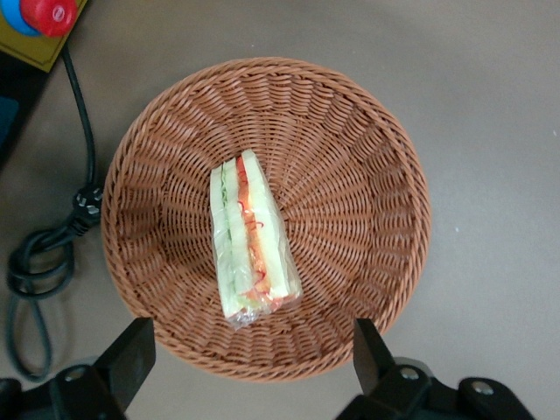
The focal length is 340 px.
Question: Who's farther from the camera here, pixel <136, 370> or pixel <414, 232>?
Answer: pixel <414, 232>

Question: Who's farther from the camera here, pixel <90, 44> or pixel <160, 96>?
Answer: pixel <90, 44>

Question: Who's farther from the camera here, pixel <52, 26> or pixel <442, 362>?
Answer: pixel <442, 362>

